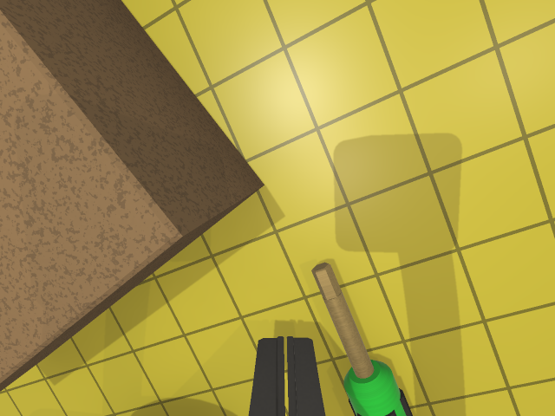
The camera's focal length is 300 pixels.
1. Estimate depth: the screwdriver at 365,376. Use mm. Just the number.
97
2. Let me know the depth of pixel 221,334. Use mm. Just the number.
118
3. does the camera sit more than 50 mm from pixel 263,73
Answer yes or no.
yes
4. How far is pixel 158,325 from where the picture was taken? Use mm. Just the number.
123
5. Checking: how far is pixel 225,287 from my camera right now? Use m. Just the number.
0.113
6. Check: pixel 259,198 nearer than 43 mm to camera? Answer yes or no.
no
